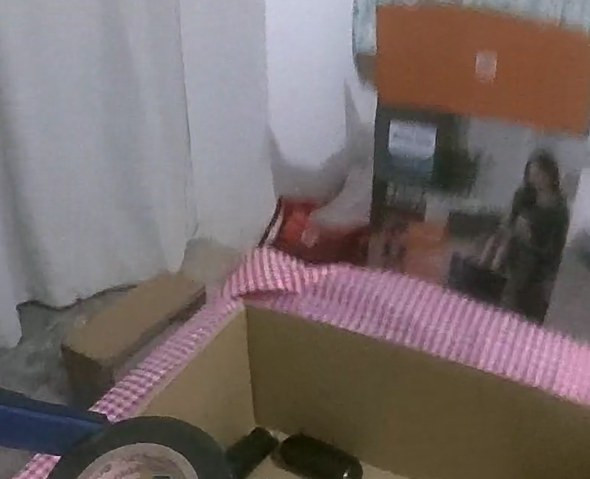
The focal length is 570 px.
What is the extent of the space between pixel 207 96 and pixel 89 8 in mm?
405

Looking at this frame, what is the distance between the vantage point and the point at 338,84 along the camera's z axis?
1.72 m

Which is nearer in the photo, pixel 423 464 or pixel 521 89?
pixel 423 464

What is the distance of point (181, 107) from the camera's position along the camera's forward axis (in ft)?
4.85

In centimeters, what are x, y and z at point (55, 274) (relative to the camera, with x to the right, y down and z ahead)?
(-56.4, 7.0, 128.4)

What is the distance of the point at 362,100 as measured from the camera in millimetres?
1830

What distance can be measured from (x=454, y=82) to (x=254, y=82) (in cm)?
54.0

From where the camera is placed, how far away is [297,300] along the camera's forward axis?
0.55 meters

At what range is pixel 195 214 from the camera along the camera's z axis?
162.5cm

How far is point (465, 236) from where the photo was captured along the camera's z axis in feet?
3.84

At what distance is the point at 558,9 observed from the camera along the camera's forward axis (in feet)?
4.67

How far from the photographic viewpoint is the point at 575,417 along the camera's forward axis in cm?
30.0

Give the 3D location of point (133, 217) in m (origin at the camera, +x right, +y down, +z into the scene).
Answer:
(-0.400, -0.060, 1.407)

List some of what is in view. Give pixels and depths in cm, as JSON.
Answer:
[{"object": "orange-topped carton", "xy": [482, 138], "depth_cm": 106.7}, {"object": "box", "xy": [444, 407], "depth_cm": 33.9}]

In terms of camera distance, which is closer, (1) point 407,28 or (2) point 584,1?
(1) point 407,28

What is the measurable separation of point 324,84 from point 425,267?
2.240ft

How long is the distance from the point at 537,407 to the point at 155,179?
4.066 feet

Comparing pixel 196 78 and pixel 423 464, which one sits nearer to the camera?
pixel 423 464
